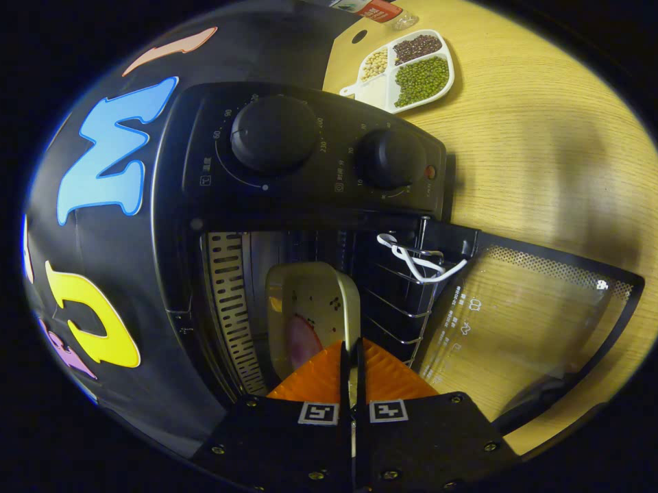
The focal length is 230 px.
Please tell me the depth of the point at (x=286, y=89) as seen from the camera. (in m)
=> 0.077 metres
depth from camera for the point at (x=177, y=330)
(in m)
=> 0.082 metres
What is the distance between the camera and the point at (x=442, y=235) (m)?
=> 0.130 metres
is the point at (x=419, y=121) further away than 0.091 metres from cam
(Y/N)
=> Y
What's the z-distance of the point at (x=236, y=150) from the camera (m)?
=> 0.072 metres
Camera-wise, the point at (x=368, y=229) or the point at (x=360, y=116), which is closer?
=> the point at (x=360, y=116)
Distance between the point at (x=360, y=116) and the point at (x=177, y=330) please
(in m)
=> 0.155 metres
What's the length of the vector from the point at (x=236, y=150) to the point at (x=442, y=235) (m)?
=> 0.128 metres
